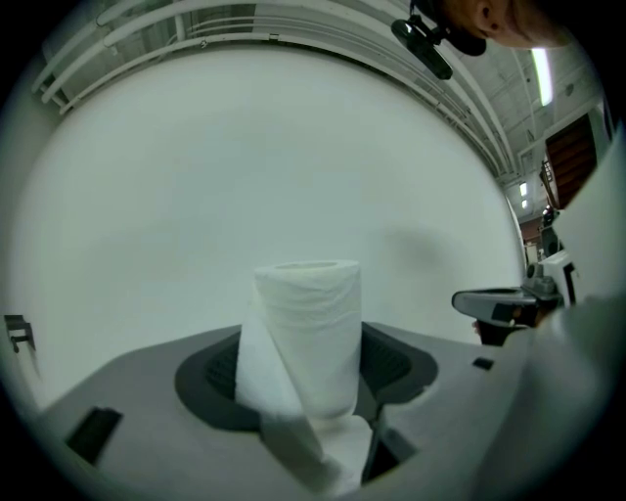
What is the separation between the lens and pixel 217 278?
0.163 metres

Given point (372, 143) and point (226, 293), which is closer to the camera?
point (226, 293)

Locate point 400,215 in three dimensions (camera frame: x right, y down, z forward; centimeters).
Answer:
(17.9, -7.2, 27.2)

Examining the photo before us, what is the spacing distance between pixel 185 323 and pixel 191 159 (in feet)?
0.821

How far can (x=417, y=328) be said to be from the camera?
23.2 cm

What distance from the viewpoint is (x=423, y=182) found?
339 millimetres

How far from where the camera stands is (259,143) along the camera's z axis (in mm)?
220

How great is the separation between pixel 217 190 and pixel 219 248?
0.287 ft

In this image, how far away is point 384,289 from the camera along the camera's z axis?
0.739 ft

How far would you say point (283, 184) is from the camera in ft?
0.703

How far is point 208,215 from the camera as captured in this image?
0.572 feet

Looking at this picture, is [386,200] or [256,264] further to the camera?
[386,200]

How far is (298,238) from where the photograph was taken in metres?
0.203

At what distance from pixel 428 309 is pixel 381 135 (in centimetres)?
46.3

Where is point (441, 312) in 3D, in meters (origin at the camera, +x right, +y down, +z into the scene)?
(0.294, 0.142, 0.259)

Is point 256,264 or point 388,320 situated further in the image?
point 388,320

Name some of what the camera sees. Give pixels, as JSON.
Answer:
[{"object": "loose sheet", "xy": [294, 432]}]

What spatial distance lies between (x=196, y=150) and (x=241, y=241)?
193 mm
